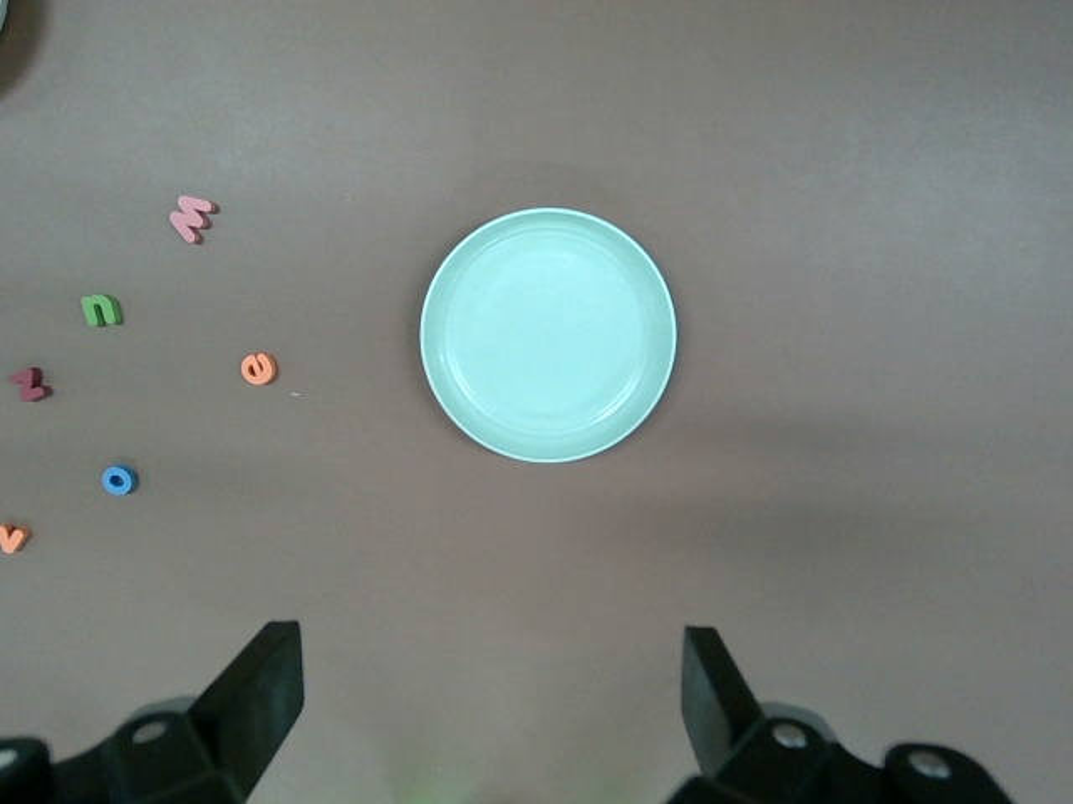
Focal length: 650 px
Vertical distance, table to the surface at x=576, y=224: 2 centimeters
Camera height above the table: 53 centimeters
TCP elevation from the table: 38 centimeters
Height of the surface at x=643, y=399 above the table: 2 centimeters
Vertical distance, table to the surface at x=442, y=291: 2 centimeters
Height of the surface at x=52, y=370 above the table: 0 centimeters
